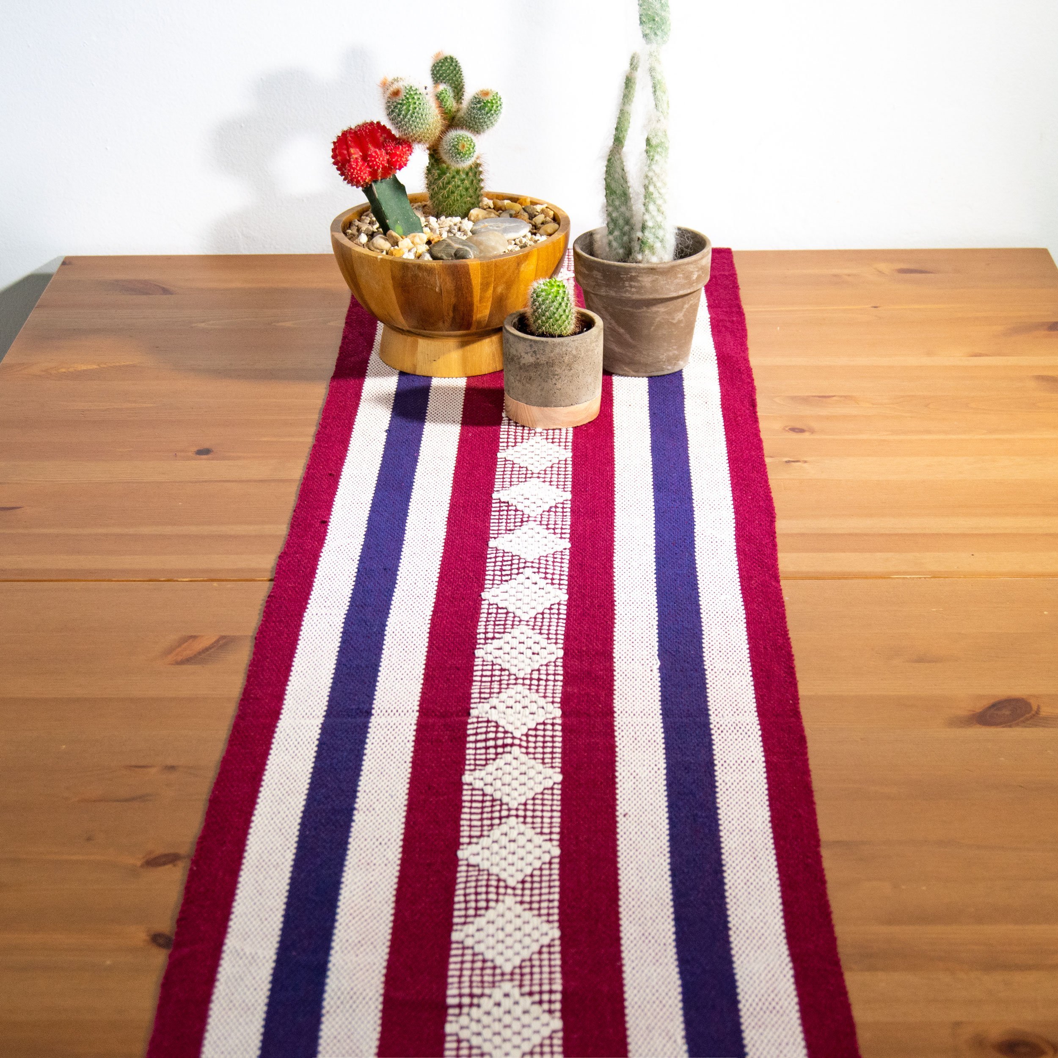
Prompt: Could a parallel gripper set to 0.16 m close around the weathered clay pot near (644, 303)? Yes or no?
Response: Yes

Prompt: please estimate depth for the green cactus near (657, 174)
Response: 1.31 m

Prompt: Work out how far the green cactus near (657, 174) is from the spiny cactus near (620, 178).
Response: 0.04 m

